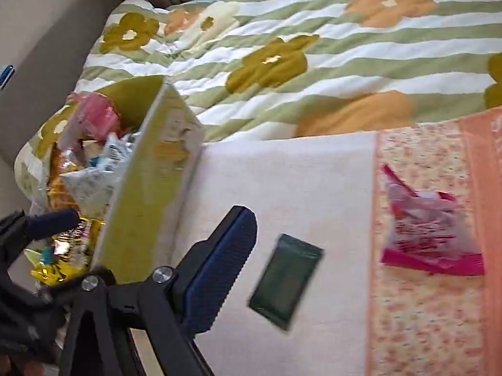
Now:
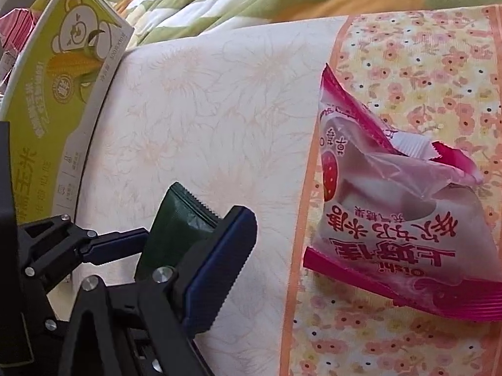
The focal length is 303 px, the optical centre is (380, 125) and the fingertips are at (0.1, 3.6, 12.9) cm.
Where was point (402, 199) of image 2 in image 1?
[428, 215]
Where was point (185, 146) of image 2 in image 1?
[287, 211]
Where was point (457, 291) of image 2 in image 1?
[457, 260]
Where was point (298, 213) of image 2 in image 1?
[370, 239]
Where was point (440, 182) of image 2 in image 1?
[444, 206]
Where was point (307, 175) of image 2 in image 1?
[372, 219]
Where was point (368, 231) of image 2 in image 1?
[415, 231]
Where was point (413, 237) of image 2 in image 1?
[435, 230]
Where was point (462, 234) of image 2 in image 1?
[454, 227]
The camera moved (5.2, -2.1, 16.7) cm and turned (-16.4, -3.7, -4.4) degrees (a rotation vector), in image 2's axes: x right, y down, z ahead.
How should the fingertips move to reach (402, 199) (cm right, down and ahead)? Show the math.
Match in image 1: (428, 215)
Lens distortion: too large to triangulate
Depth ≈ 11.0 cm
Right of the camera = (x - centre x) × depth / focal length = (402 - 380) × 11.0 / 303 = 0.8 cm
Down from the camera = (y - centre y) × depth / focal length = (199 - 125) × 11.0 / 303 = 2.7 cm
From the fingertips = (right, down, depth) - fingertips = (0.8, 2.7, 11.0) - (0.1, 3.6, 12.9) = (0.7, -0.9, -1.9) cm
Between the fingers? maybe
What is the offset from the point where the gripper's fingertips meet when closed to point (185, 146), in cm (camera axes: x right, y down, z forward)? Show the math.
Match in image 1: (287, 211)
Lens distortion: too large to triangulate
Depth ≈ 18.8 cm
Right of the camera ≈ -14.3 cm
Down from the camera ≈ 1.5 cm
From the fingertips = (right, down, depth) - fingertips = (-14.3, 1.5, 18.8) - (0.1, 3.6, 12.9) = (-14.4, -2.1, 5.9) cm
Between the fingers? no
